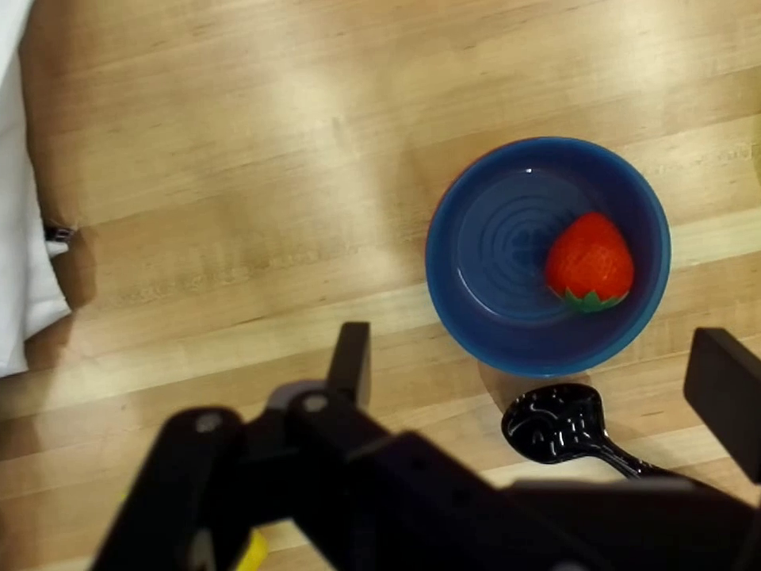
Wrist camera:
* **estimated 3D distance, the black spoon at (556, 424) to the red toy strawberry at (591, 258):** 0.11 m
* **the red toy strawberry at (591, 258) width, estimated:** 0.04 m
* **greater camera distance (the black spoon at (556, 424), the red toy strawberry at (591, 258)):** the black spoon
* **the blue bowl at (505, 239) depth:** 0.32 m
